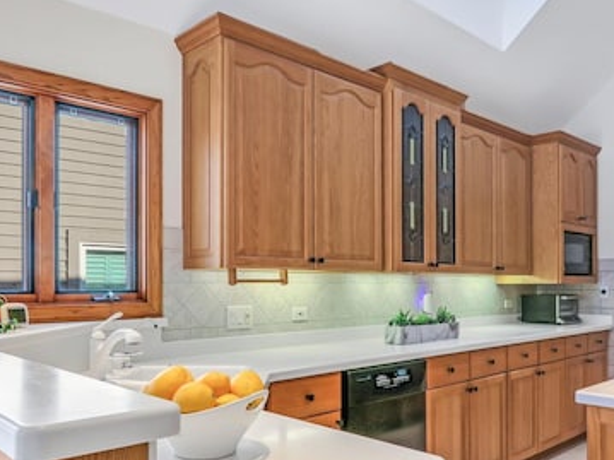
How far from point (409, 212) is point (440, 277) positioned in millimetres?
987

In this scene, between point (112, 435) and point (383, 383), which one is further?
point (383, 383)

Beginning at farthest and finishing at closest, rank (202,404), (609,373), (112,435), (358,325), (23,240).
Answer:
(609,373) → (358,325) → (23,240) → (202,404) → (112,435)

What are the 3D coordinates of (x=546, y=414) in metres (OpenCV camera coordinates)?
(1.61, 1.24, 3.77)

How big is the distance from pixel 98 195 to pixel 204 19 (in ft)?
2.95

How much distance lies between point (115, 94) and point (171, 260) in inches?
29.4

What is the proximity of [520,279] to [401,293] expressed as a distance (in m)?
1.26

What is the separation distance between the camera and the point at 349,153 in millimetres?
3043

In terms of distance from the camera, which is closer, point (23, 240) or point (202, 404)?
point (202, 404)

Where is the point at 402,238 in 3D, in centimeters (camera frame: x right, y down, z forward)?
(54, 5, 328)

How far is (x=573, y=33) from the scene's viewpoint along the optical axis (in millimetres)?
4089

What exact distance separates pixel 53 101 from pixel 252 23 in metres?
1.02

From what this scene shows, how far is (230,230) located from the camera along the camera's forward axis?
2.48 metres

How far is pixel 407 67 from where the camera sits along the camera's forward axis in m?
3.62

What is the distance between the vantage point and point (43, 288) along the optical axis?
7.63ft

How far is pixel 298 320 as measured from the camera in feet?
10.3

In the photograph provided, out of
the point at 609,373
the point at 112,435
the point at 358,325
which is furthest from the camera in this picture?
the point at 609,373

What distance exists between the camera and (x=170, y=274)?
2.63 m

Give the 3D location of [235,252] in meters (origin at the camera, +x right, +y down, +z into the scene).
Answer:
(-0.31, 0.10, 2.49)

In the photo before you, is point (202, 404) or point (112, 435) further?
point (202, 404)

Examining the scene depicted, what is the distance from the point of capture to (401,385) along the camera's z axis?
2.76 metres

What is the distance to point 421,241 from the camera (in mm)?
3421

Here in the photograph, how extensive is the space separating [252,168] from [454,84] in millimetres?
1960
